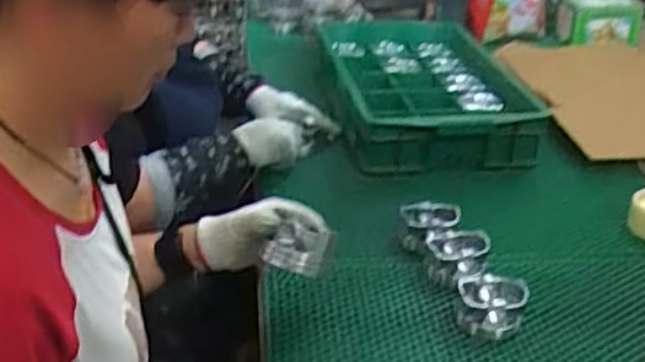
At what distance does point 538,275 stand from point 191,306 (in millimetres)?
454

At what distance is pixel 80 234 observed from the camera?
623mm

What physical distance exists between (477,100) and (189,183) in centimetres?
56.1

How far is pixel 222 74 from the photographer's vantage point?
4.394 feet

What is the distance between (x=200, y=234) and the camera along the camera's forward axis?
0.85 metres

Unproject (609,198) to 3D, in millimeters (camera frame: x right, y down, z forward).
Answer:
(447, 27, 1148)

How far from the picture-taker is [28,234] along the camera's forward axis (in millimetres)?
517

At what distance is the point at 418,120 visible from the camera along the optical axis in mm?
1164

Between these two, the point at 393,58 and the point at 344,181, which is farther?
the point at 393,58

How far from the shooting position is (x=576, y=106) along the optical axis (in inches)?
65.86

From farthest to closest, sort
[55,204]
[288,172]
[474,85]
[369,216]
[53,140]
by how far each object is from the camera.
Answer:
[474,85] > [288,172] > [369,216] > [53,140] > [55,204]

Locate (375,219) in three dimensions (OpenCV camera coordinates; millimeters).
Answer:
(74, 53, 1041)

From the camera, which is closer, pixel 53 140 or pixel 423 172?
pixel 53 140

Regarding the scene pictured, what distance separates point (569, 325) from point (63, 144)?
0.61 m

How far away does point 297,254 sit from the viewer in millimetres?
767

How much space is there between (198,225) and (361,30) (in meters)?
0.84

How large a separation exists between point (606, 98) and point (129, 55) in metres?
1.35

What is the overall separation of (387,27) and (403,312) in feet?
2.71

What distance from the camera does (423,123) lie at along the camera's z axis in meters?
1.17

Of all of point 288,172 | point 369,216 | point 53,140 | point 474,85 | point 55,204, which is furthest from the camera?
point 474,85

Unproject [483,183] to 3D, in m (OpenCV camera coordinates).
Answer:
(0.273, 0.004, 1.258)

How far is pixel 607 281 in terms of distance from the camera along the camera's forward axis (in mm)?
979

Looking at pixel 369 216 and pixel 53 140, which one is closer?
pixel 53 140
